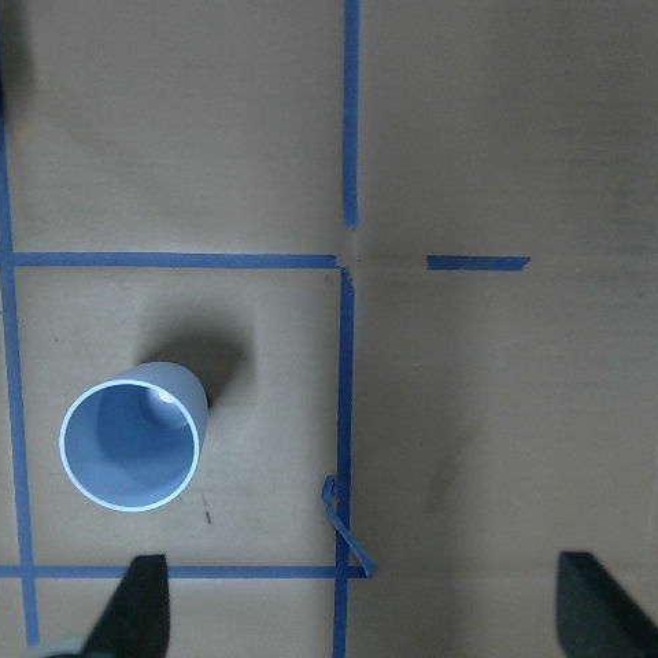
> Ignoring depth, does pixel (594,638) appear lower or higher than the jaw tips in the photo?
lower
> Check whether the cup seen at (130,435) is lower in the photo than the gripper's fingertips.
no
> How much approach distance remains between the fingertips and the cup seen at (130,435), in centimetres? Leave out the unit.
27.4
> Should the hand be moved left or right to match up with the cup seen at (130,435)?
left
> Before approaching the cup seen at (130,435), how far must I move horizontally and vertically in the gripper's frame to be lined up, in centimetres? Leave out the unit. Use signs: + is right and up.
-14.0, -4.3
